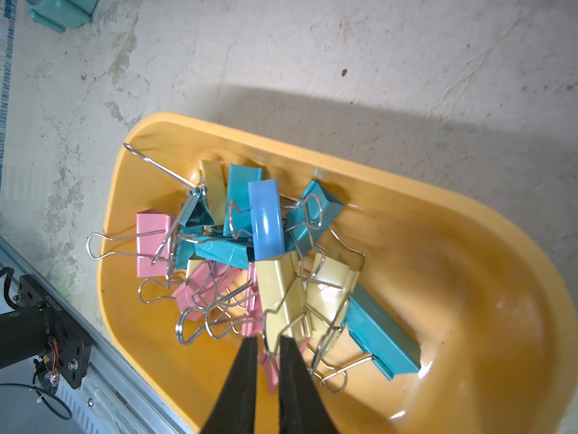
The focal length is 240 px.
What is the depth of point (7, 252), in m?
0.443
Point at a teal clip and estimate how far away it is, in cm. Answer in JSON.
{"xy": [241, 174], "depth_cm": 17.9}
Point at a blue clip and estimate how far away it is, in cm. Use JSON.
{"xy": [381, 338], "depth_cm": 13.9}
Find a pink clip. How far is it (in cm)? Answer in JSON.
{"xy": [152, 222], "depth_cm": 19.2}
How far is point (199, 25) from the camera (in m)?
0.224
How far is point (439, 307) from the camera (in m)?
0.142
